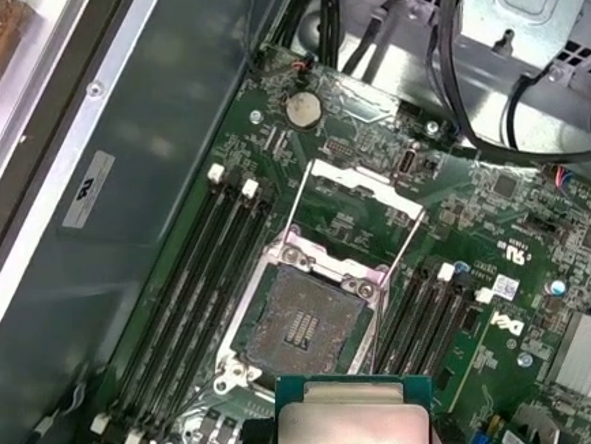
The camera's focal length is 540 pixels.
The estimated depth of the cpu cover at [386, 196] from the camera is 30.5 cm.
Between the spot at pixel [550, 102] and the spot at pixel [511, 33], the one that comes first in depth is the spot at pixel [511, 33].
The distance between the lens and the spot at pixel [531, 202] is 30.2 cm.
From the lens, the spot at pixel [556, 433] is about 22.8 cm away.
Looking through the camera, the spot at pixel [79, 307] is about 24.2 cm away.
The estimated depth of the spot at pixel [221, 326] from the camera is 30.3 cm.
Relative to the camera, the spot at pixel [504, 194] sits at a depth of 30.3 cm.
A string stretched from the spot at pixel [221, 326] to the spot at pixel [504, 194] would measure 17.7 cm.
